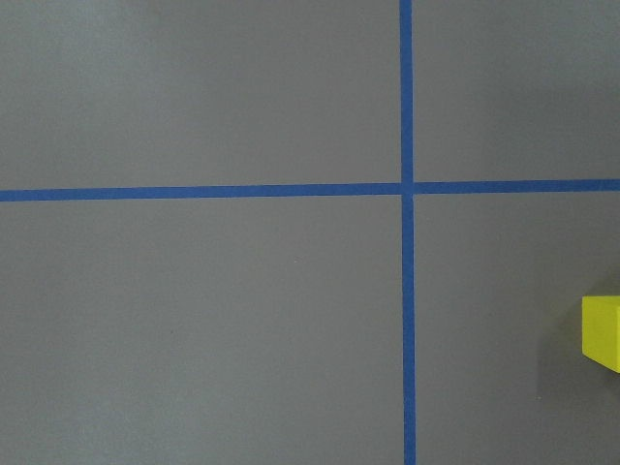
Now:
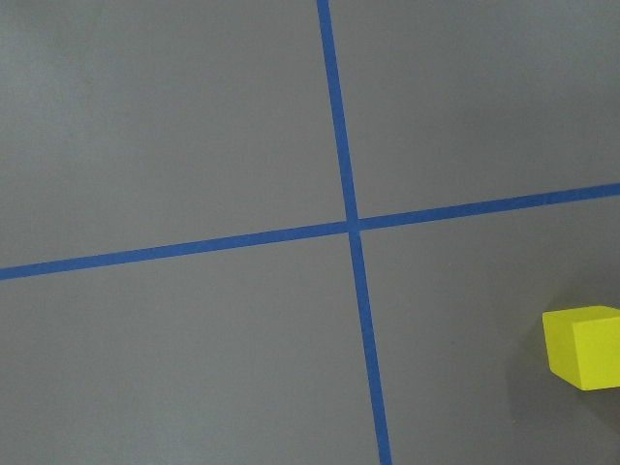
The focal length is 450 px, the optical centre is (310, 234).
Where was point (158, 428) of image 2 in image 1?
[191, 364]
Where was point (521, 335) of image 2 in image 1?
[558, 316]
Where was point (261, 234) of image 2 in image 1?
[314, 186]
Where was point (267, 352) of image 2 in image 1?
[307, 302]
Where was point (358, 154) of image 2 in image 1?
[421, 118]
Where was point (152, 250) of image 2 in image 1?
[204, 189]
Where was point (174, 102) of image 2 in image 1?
[243, 43]
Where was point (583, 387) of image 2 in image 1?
[618, 370]
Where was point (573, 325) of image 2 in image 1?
[616, 308]
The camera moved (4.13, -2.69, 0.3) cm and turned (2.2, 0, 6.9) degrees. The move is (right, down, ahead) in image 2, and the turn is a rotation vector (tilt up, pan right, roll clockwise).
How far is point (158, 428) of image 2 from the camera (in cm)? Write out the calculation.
Match in image 1: (191, 364)
Lens distortion: small
Corrected for the turn = (191, 364) rotated by (-2.2, 0, -6.9) degrees = (207, 397)
Shift in x = 207 - 158 = 49 px
Pixels from centre = 207 - 310 = -103 px
Depth = (focal length · move right - pixels from centre · move ahead) / shift = (450 · 4.13 - (-103) · 0.3) / 49 = (1858.5 - (-30.9)) / 49 = 1889.4 / 49 = 38.6 cm
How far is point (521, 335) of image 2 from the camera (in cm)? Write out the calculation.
Match in image 1: (558, 316)
Lens distortion: small
Corrected for the turn = (558, 316) rotated by (-2.2, 0, -6.9) degrees = (569, 303)
Shift in x = 569 - 521 = 48 px
Pixels from centre = 569 - 310 = 259 px
Depth = (focal length · move right - pixels from centre · move ahead) / shift = (450 · 4.13 - 259 · 0.3) / 48 = (1858.5 - 77.7) / 48 = 1780.8 / 48 = 37.1 cm
